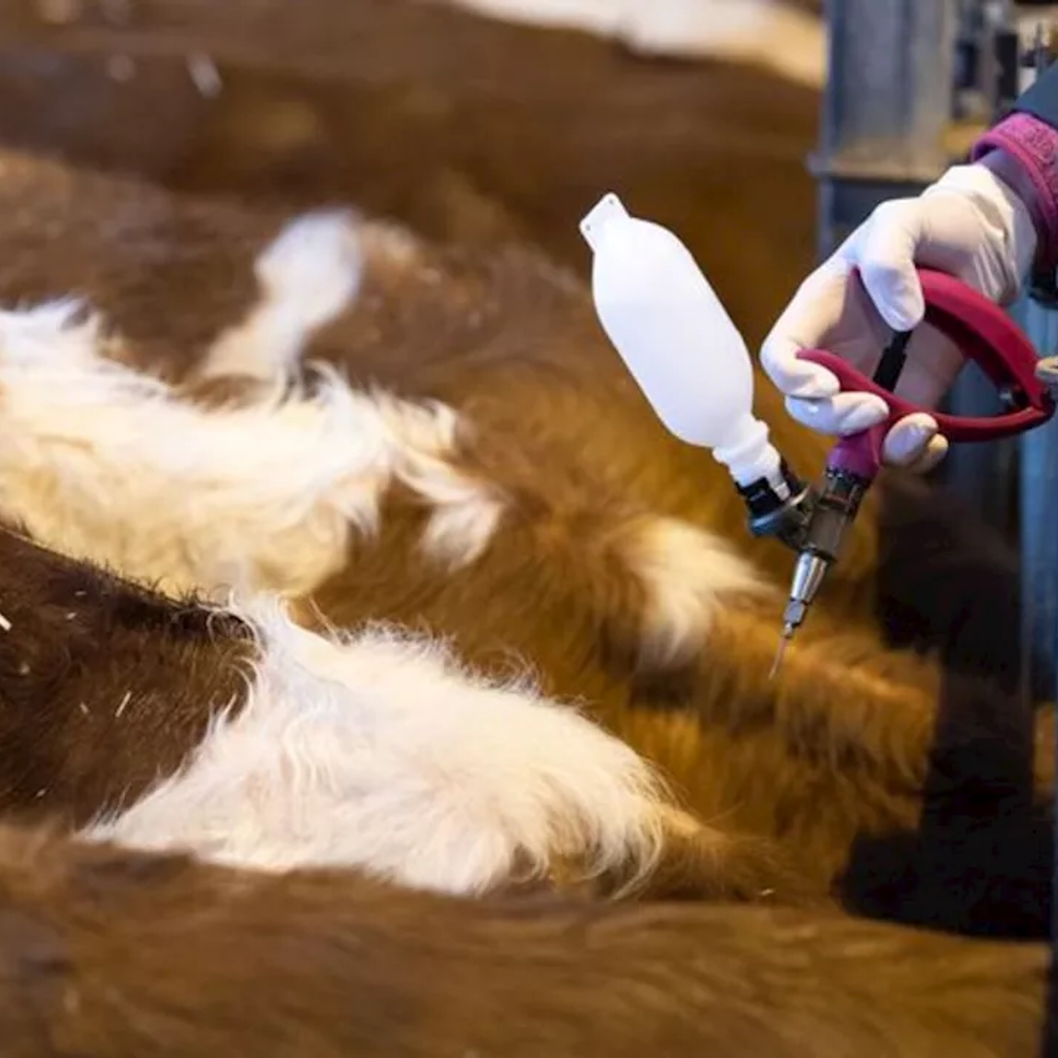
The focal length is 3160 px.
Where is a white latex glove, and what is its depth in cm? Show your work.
Location: (897, 301)
Endpoints: (807, 422), (999, 181)
Span in pixels = √((999 - 807)² + (422 - 181)²) = 308 px
True span ≈ 12.5 cm
Distance from the camera = focal length × true span / span in pixels = 3160 × 12.5 / 308 = 128.2 cm
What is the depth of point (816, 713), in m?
1.483
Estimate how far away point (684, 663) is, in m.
1.517
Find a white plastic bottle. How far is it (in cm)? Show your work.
Location: (679, 341)
Endpoints: (600, 202), (778, 484)
Span in pixels = √((778 - 600)² + (484 - 202)²) = 333 px
True span ≈ 13.3 cm
Distance from the camera = focal length × true span / span in pixels = 3160 × 13.3 / 333 = 126.2 cm
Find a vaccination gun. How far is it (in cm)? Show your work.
Location: (725, 387)
Endpoints: (597, 307), (1014, 435)
Span in pixels = √((1014 - 597)² + (435 - 307)²) = 436 px
True span ≈ 17.4 cm
Distance from the camera = focal length × true span / span in pixels = 3160 × 17.4 / 436 = 126.1 cm
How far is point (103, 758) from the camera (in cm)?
137.4
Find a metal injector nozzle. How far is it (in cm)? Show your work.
Location: (819, 548)
Endpoints: (772, 676), (848, 473)
Span in pixels = √((848 - 772)² + (676 - 473)²) = 217 px
True span ≈ 8.7 cm
Distance from the camera = focal length × true span / span in pixels = 3160 × 8.7 / 217 = 126.7 cm
